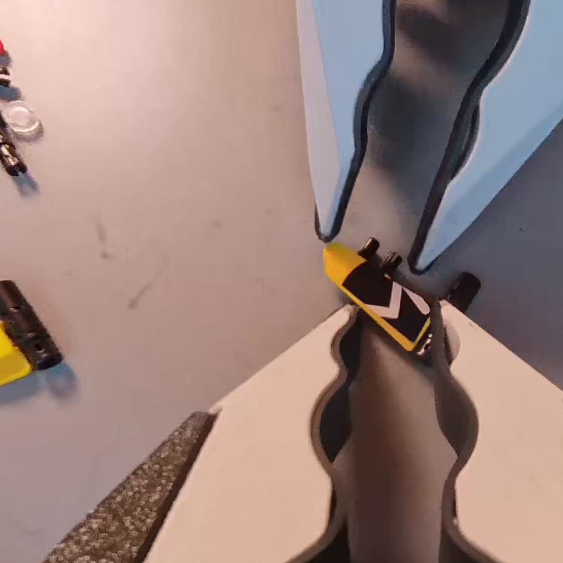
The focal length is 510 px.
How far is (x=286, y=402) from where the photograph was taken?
98mm

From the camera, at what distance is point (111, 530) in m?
0.075

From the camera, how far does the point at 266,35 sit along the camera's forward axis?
0.191 meters

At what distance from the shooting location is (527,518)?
0.063 metres

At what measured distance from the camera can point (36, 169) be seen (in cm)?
17.3

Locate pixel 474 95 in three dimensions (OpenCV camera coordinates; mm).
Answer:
(48, -45, 125)

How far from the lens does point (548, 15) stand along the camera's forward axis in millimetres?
116

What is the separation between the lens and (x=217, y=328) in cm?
15.5

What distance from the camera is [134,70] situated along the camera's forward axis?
0.608 feet

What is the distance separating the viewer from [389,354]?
0.151 meters
